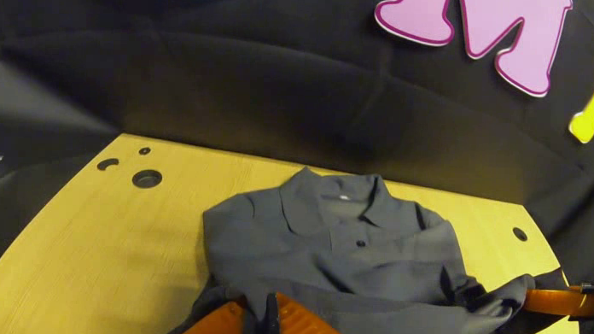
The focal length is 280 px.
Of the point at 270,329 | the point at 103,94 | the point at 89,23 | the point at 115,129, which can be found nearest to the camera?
the point at 270,329

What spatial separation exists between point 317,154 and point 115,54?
1.355ft

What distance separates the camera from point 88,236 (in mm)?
293

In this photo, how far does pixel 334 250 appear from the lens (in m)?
0.380

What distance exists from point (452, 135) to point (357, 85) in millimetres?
217

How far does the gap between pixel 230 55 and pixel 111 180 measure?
1.052 ft

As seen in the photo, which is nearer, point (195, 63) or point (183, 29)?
point (183, 29)

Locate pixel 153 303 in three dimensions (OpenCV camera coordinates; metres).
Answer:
(-0.156, 0.174, 0.238)

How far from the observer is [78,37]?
29.3cm

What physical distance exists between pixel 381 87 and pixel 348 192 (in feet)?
0.729

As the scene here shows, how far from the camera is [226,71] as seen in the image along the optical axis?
37.1 centimetres

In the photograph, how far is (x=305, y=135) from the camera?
1.558ft

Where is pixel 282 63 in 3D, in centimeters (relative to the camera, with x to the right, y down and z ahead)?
(-1.8, -16.5, 35.9)

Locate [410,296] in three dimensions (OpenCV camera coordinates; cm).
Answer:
(15.7, 19.2, 30.5)

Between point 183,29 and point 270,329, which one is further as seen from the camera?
point 183,29

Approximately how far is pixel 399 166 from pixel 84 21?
642 mm

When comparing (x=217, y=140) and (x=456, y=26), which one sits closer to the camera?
(x=456, y=26)

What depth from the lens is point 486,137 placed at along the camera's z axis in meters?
0.434

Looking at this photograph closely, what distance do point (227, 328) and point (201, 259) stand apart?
0.240 meters

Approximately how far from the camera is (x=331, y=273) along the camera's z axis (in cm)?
29.9

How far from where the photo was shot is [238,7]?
0.945ft

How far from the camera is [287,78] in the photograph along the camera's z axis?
1.242 feet

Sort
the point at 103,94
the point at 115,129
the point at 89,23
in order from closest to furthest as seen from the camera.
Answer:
the point at 89,23 → the point at 103,94 → the point at 115,129
